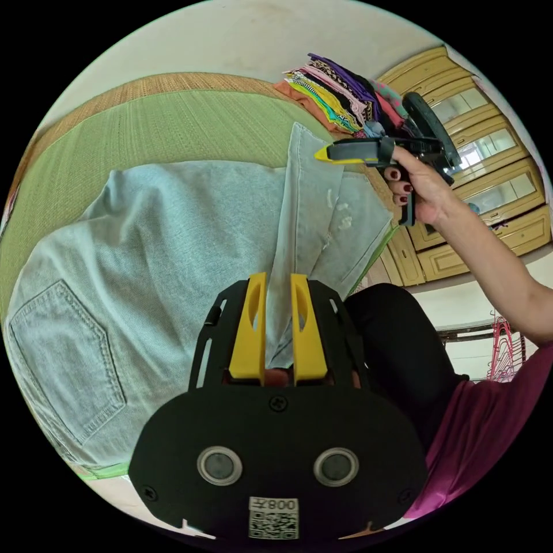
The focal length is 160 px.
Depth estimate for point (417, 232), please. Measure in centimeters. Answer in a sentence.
The camera sees point (417, 232) at a depth of 161.4 centimeters.

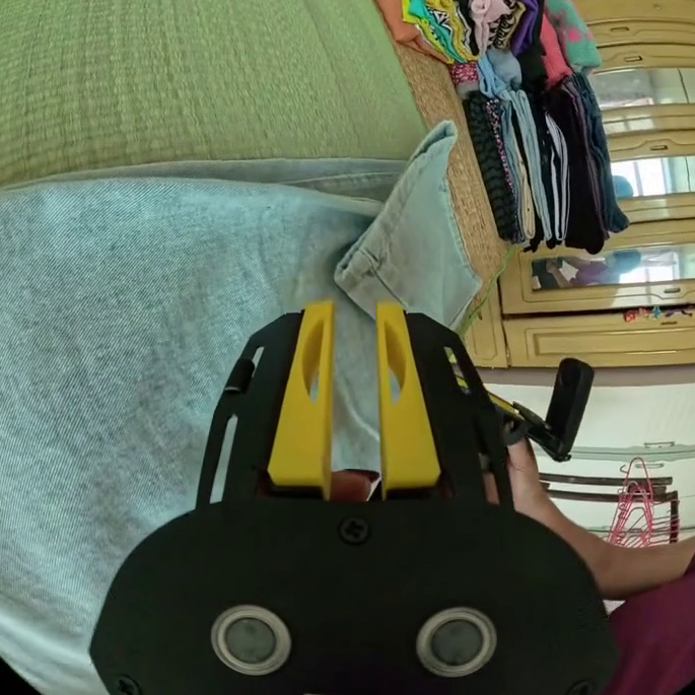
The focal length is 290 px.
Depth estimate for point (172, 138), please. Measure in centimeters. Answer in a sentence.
The camera sees point (172, 138) at a depth of 19.2 centimeters.

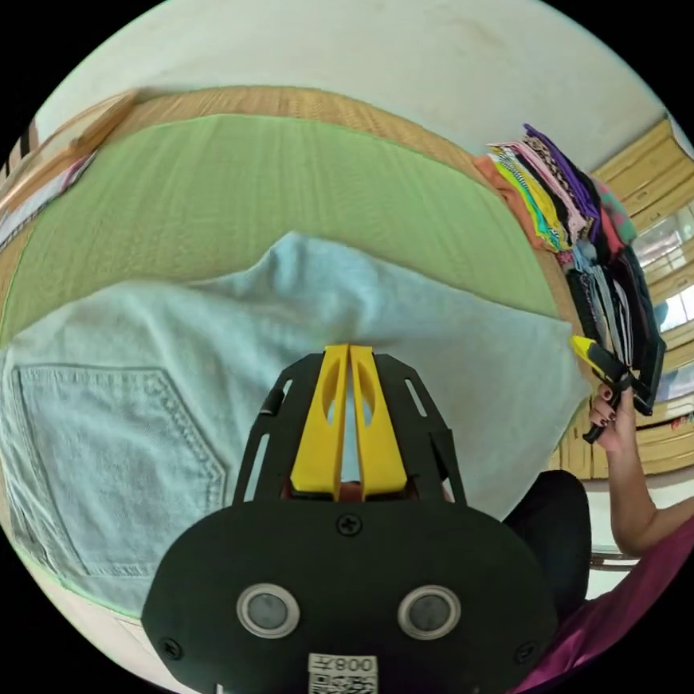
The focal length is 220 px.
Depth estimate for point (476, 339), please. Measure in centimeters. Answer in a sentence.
The camera sees point (476, 339) at a depth of 36.6 centimeters.

